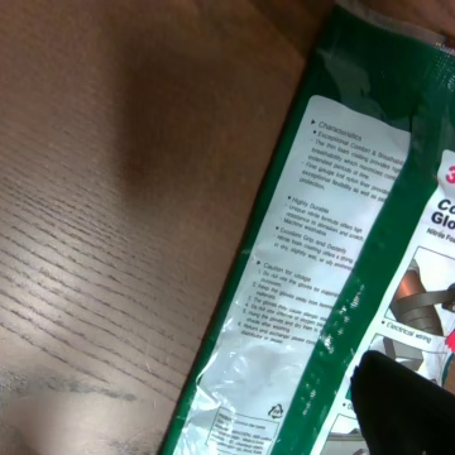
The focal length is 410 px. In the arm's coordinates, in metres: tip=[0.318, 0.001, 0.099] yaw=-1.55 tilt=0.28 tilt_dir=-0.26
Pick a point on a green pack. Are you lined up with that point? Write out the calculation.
Green pack: at (424, 140)
Spot straight below the gripper: (152, 254)
Gap right in the image ≈ 0.124 m
Gap up in the image ≈ 0.056 m
Image right, in the arm's axes = (cos(yaw), sin(yaw)) = (cos(-1.55), sin(-1.55)) = (0.021, -1.000)
Image up, in the arm's axes = (-sin(yaw), cos(yaw)) = (1.000, 0.021)
Move = gap right * image right + gap up * image up = 0.124 * (0.021, -1.000) + 0.056 * (1.000, 0.021) = (0.059, -0.123) m
Goal = tip + move = (0.318, 0.001) + (0.059, -0.123) = (0.377, -0.122) m
Length of the move = sqrt(0.059^2 + (-0.123)^2) = 0.136 m
Lined up (within 0.02 m)? 0.136 >= 0.02, so no
